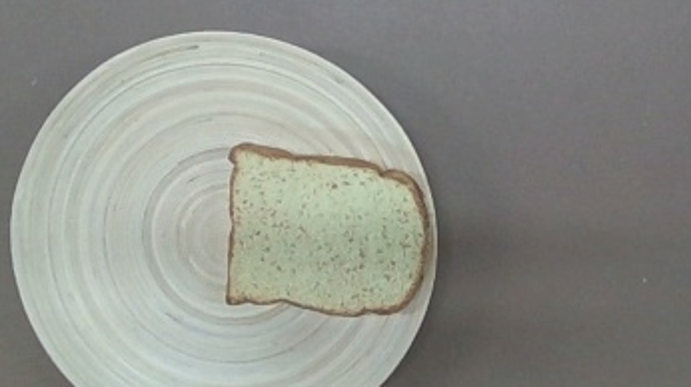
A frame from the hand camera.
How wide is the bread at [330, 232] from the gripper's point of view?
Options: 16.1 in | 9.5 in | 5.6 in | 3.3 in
5.6 in
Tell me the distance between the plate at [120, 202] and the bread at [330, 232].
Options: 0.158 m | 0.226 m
0.158 m
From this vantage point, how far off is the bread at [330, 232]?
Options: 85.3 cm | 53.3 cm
53.3 cm
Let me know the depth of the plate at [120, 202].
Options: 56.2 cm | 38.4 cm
56.2 cm
